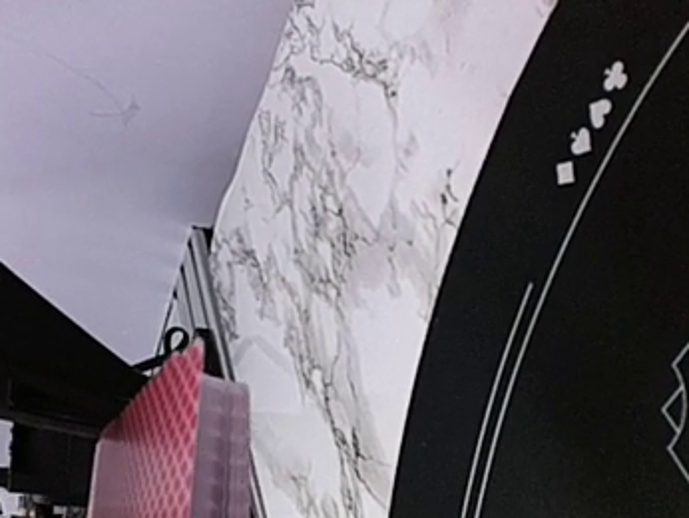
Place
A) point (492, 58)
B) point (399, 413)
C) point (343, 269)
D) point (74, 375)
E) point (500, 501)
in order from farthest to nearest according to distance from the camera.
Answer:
point (343, 269) → point (399, 413) → point (492, 58) → point (500, 501) → point (74, 375)

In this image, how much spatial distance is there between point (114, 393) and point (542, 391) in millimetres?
121

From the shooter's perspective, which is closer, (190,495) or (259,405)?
(190,495)

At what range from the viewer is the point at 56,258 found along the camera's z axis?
612mm

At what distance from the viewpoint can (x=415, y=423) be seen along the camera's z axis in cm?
25.3

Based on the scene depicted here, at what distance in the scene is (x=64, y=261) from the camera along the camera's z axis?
24.28 inches

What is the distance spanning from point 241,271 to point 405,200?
0.211 m

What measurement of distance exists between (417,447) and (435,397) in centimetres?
2.1

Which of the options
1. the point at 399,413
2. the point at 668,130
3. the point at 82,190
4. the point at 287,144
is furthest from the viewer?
the point at 82,190

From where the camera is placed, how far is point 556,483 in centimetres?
18.3

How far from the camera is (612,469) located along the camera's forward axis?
0.544ft

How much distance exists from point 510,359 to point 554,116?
0.251 ft

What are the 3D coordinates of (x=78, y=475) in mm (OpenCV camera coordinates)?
(-158, 131, 378)

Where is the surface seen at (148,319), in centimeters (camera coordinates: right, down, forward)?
(-20.3, 6.3, 69.2)

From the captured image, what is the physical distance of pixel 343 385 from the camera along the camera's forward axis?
0.314 m

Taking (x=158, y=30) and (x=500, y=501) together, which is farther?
(x=158, y=30)

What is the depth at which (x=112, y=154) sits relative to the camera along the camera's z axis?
0.557m

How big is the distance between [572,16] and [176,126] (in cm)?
41.3

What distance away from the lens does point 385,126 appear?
0.312m

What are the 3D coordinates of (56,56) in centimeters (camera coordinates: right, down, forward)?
(-22.0, -15.9, 48.5)

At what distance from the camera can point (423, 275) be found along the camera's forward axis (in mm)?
268

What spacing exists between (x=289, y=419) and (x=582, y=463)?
0.689 feet

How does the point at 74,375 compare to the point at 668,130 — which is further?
the point at 668,130
